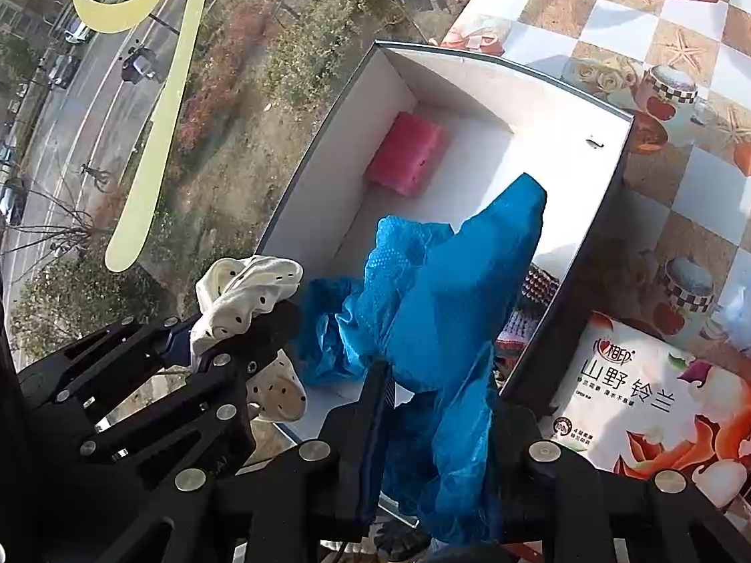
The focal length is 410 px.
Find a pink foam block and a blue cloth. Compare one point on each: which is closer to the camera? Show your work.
Pink foam block: pixel (410, 152), depth ~ 34.6 cm
Blue cloth: pixel (432, 303), depth ~ 10.9 cm
Depths: 10.9 < 34.6
Closer: blue cloth
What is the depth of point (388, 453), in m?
0.10
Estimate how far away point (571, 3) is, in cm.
33.5
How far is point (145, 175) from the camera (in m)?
0.28
